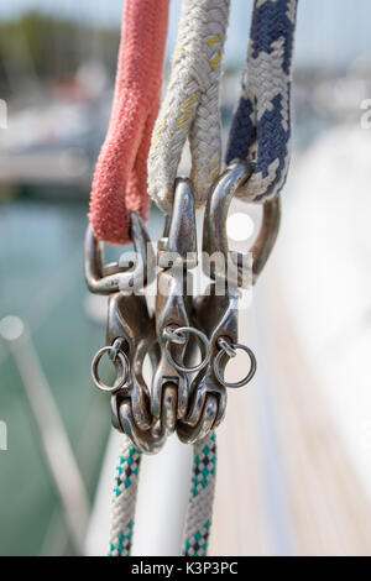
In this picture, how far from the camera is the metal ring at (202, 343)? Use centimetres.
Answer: 27.9
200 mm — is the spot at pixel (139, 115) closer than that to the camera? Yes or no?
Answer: no
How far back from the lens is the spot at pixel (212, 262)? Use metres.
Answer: 0.284
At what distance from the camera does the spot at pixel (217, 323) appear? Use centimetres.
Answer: 28.1
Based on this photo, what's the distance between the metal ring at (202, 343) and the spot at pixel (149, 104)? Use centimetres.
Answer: 8.6
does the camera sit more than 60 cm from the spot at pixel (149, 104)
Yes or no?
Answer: no
